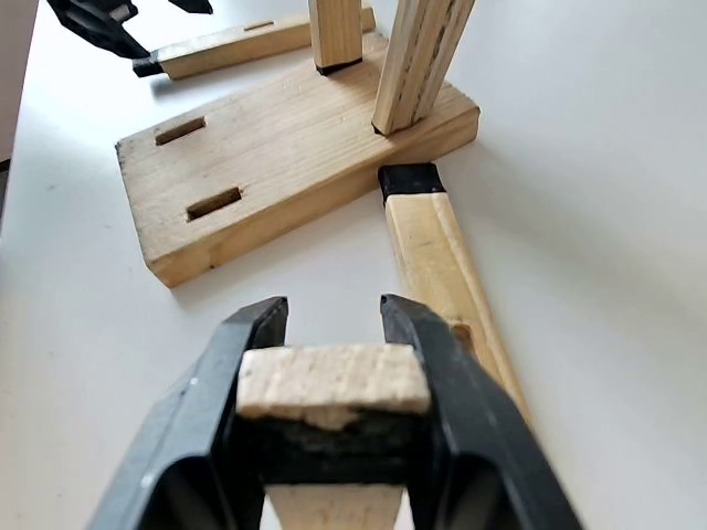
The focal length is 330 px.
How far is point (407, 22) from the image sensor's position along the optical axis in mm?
159

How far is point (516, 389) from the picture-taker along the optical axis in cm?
14.3

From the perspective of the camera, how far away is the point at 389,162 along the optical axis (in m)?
0.211

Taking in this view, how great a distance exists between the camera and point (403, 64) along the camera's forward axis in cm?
17.3

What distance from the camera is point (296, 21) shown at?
311 millimetres

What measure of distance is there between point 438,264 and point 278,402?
0.133m

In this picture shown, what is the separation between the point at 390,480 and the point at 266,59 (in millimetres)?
371

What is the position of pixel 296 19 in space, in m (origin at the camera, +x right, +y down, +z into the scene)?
(-0.047, -0.246, 0.312)

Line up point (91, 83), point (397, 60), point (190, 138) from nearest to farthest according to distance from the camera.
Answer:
point (397, 60), point (190, 138), point (91, 83)

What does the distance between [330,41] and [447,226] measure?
16.9 cm

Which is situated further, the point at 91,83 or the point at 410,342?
the point at 91,83

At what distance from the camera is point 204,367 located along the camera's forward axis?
2.57 inches

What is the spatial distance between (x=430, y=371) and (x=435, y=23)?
0.561 feet

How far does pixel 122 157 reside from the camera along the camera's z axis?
23.7cm

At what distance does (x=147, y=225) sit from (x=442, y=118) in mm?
191

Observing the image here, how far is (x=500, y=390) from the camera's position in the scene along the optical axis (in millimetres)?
61

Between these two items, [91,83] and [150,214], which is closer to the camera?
[150,214]

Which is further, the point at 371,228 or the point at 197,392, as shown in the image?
the point at 371,228

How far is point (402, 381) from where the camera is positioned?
2.36 inches

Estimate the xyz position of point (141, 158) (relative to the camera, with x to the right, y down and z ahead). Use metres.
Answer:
(-0.142, -0.087, 0.233)

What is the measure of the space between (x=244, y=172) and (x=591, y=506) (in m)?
0.235

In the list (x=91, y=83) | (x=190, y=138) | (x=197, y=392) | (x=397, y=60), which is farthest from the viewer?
(x=91, y=83)

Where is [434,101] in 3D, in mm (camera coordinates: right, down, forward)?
(53, -110, 203)
